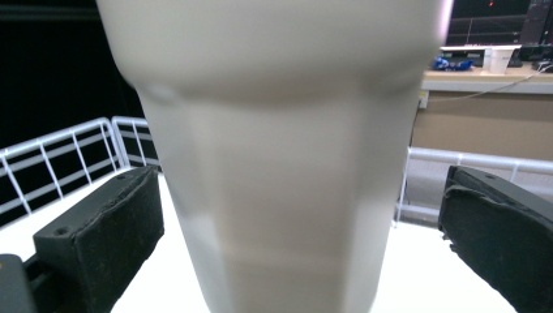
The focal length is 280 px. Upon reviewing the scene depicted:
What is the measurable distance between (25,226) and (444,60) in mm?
1700

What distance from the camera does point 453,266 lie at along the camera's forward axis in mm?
156

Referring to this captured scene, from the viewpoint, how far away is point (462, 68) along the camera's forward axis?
1362mm

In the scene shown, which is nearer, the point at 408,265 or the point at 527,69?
the point at 408,265

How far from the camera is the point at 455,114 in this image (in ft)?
4.303

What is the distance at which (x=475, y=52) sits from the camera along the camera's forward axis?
154.1cm

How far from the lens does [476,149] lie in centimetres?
133.7

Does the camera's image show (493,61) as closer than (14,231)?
No

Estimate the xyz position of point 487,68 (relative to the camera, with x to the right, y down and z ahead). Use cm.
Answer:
(97.3, -40.5, 129.6)

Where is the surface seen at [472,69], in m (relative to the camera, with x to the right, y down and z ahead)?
(0.951, -0.418, 1.359)

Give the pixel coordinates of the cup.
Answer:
(281, 162)

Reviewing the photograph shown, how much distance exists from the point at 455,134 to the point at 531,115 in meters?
0.282

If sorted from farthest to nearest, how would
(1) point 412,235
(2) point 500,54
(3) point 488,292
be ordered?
(2) point 500,54 > (1) point 412,235 > (3) point 488,292

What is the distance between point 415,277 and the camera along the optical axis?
0.152 m

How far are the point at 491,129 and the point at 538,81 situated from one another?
0.798 feet

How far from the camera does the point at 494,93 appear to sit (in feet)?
3.990

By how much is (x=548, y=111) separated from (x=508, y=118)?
0.130 meters

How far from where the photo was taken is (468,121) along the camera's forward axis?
1.303 metres
